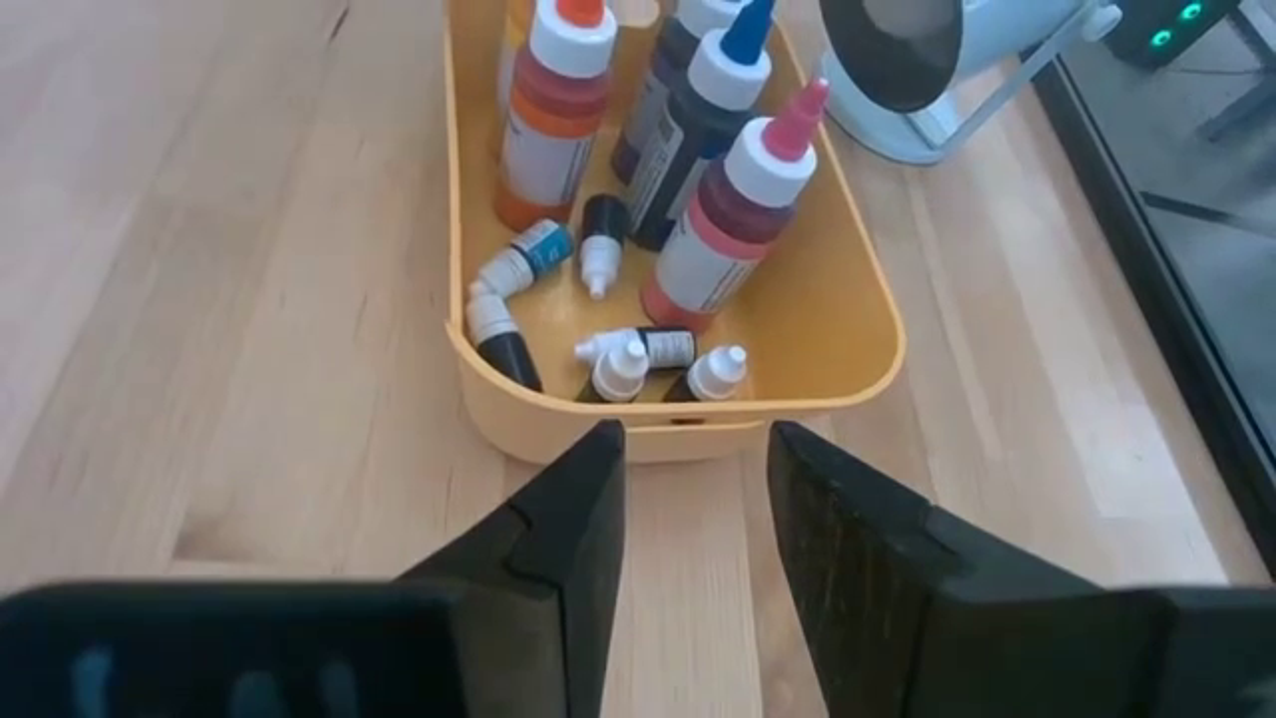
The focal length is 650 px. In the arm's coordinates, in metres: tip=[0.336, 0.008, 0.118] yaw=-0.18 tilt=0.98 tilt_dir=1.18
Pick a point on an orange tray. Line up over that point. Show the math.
Orange tray: at (623, 304)
Going straight down, the gripper lands at: (553, 627)
Error right in the image ≈ 0.020 m
Error up in the image ≈ 0.133 m
Image right, in the arm's axes = (cos(yaw), sin(yaw)) = (cos(-0.18), sin(-0.18)) = (0.984, -0.179)
Image up, in the arm's axes = (-sin(yaw), cos(yaw)) = (0.179, 0.984)
Move = error right × image right + error up × image up = 0.020 × (0.984, -0.179) + 0.133 × (0.179, 0.984) = (0.043, 0.127) m
New position = tip + move = (0.336, 0.008) + (0.043, 0.127) = (0.379, 0.135) m
Distance to move = √(0.043² + 0.127²) = 0.134 m
Already lined up (within 0.02 m)? 0.134 ≥ 0.02, so no
